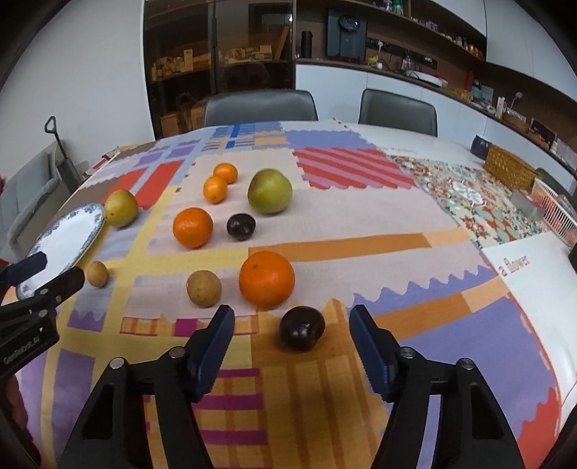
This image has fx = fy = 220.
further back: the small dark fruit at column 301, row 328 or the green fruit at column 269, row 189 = green fruit
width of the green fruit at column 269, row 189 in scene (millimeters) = 45
